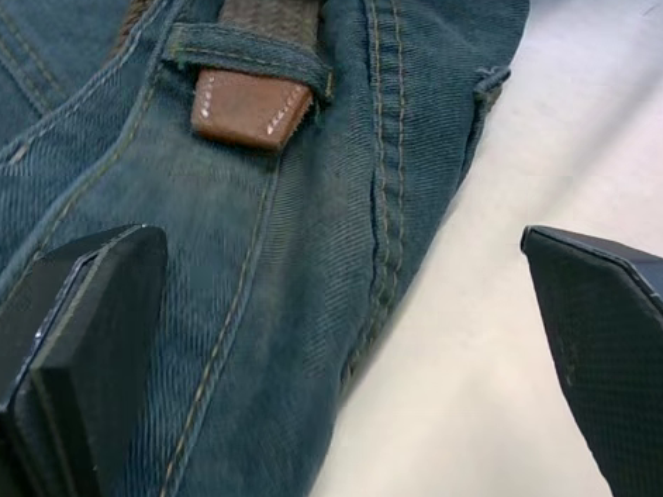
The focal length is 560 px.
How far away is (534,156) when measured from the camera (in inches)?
6.98

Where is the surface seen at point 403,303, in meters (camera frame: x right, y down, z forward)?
(0.018, 0.014, 0.139)

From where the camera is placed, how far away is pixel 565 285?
0.091 m

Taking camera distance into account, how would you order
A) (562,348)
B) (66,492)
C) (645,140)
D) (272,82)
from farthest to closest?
(645,140)
(272,82)
(562,348)
(66,492)

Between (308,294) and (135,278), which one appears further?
(308,294)

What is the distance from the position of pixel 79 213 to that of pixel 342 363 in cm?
5.9

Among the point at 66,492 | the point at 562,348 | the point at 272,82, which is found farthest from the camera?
the point at 272,82

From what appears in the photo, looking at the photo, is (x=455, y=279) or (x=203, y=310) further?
(x=455, y=279)

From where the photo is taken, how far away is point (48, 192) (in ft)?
0.344

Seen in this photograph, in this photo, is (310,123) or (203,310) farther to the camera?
(310,123)

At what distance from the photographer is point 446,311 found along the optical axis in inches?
5.54

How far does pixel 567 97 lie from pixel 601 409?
0.482ft

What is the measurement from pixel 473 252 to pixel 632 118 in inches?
3.73

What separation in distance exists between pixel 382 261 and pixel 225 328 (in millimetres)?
40

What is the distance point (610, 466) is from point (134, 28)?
13.1cm

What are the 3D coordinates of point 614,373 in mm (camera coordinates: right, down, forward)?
(38, 17, 76)

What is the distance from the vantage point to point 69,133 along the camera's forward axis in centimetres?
11.4

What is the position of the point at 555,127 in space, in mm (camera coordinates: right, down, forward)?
(74, -40, 187)

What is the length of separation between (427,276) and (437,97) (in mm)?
48

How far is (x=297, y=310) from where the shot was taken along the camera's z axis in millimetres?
113

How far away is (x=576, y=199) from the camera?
0.566 ft

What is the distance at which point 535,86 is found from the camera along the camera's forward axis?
19.7 centimetres

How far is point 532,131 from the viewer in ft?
0.603
